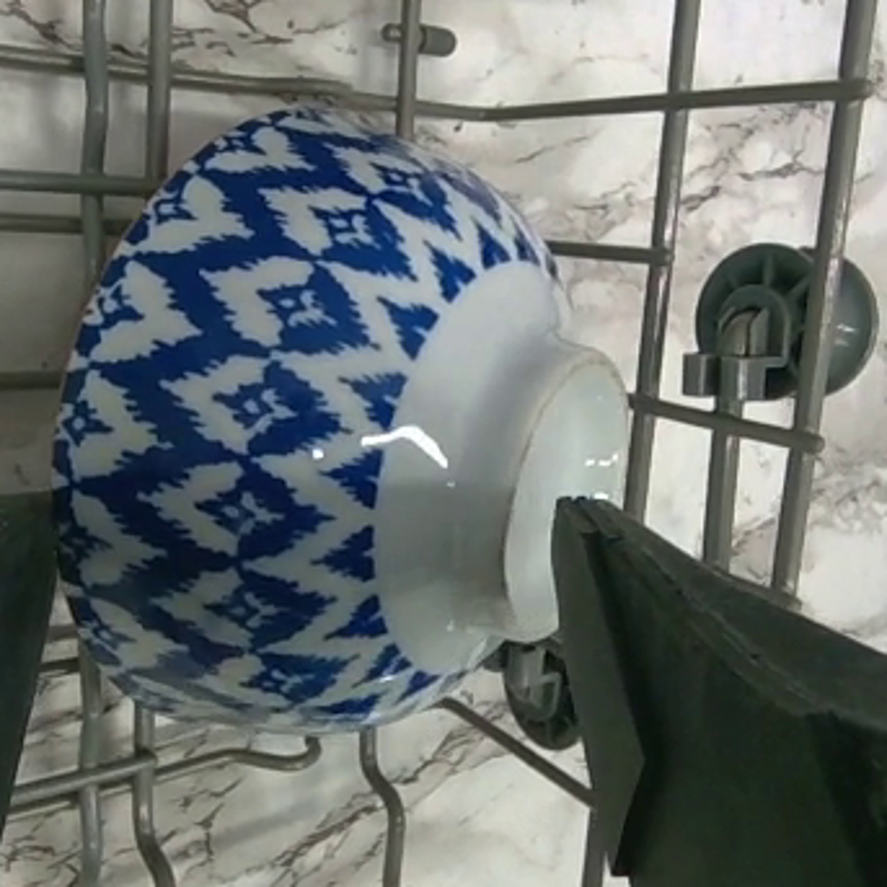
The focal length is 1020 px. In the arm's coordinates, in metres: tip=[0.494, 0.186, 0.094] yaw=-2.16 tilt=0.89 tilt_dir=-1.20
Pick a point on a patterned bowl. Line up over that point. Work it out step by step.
Patterned bowl: at (334, 412)
Going straight down, the gripper lands at: (317, 525)
Offset right in the picture ≈ -0.004 m
Offset up in the picture ≈ 0.019 m
Picture right, in the arm's axes = (cos(yaw), sin(yaw)) = (cos(-2.16), sin(-2.16)) = (-0.556, -0.831)
Picture up, in the arm's axes = (-sin(yaw), cos(yaw)) = (0.831, -0.556)
Move = offset right × picture right + offset up × picture up = -0.004 × (-0.556, -0.831) + 0.019 × (0.831, -0.556) = (0.018, -0.007) m
Target = tip + move = (0.494, 0.186) + (0.018, -0.007) = (0.512, 0.179) m
Length of the move = √(0.018² + (-0.007)²) = 0.019 m
Lined up before moving (within 0.02 m)? 0.019 < 0.02, so yes
